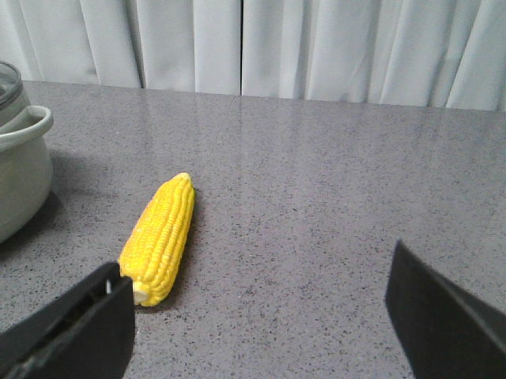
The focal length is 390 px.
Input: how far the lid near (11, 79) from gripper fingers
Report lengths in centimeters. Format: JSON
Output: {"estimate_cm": 40}
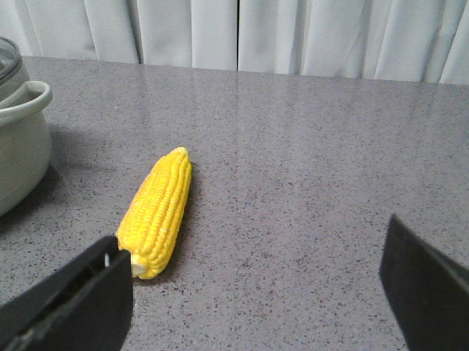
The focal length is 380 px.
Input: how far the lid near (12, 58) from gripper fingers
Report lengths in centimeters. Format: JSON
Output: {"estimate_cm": 39}
